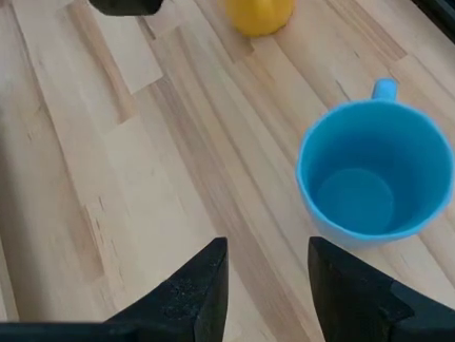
How much reach is still needed along the approach axis to get level with the blue mug seen at (376, 158)? (Unit: cm)
16.2 cm
How far should you strafe to line up with the blue mug seen at (376, 158)? (Unit: cm)
right: 9.5 cm
Robot hand: nearer to the handle seen at (386, 83) or to the orange-yellow mug seen at (259, 15)?
the handle
